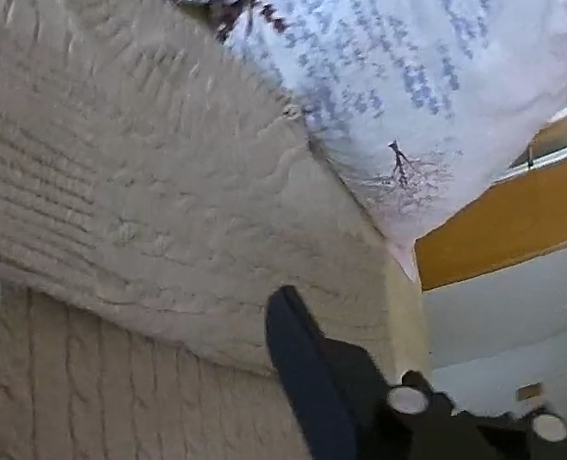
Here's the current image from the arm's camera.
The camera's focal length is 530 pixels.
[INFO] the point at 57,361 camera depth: 13.7 cm
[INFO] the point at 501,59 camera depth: 39.6 cm
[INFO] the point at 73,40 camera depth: 17.7 cm
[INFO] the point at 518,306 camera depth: 240.2 cm
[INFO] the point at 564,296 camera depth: 239.0 cm
